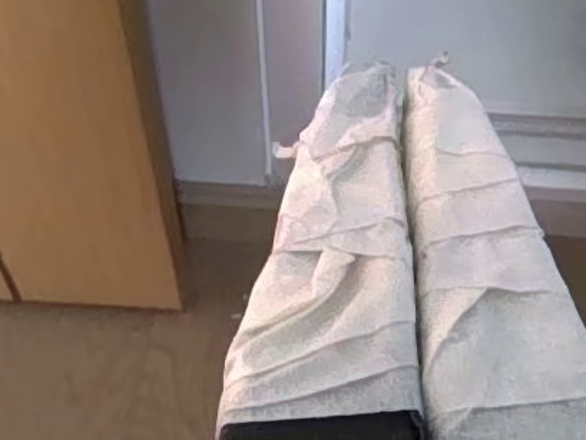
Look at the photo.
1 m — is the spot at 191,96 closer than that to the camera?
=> yes
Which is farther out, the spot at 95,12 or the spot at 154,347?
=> the spot at 154,347
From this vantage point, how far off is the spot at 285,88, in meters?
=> approximately 0.80 m
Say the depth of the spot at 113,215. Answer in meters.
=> approximately 0.76 m
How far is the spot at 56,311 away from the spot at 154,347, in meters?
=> approximately 0.10 m
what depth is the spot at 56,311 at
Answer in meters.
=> approximately 0.90 m
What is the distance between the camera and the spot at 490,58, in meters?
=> approximately 0.98 m
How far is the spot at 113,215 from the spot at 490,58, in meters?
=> approximately 0.45 m
